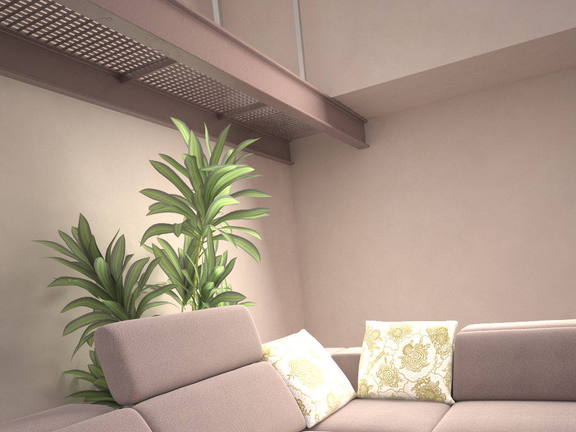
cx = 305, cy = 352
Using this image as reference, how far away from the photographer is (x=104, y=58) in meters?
2.55

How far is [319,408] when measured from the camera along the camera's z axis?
88.8 inches

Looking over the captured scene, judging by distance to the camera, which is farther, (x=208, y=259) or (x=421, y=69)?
(x=421, y=69)

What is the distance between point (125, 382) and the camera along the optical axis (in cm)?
158

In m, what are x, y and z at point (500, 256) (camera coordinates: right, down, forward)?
(1.45, -0.71, 3.77)

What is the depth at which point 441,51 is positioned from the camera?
3103 millimetres

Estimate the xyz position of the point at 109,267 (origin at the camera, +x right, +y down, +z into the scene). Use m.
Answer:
(-0.86, -0.37, 2.24)

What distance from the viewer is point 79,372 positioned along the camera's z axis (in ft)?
7.78

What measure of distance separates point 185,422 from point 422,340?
135 centimetres

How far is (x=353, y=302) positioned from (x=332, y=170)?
1121 millimetres

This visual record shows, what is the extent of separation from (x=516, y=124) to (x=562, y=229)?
80 centimetres

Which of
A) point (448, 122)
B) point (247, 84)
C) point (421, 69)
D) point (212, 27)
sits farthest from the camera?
point (448, 122)

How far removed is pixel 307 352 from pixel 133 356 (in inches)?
38.5

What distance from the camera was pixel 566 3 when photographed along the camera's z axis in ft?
9.11

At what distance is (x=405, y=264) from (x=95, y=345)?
2.98 metres

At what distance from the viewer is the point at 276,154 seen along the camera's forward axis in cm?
421

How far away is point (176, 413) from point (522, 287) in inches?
117

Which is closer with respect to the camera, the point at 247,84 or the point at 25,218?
the point at 25,218

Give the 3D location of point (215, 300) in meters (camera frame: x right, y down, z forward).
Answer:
(-0.42, -0.25, 2.40)

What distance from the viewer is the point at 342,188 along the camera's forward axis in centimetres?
425

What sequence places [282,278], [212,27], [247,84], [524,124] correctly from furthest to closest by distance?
[282,278] > [524,124] > [247,84] > [212,27]

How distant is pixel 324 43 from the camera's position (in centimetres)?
343

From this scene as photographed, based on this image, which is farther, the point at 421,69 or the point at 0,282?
the point at 421,69
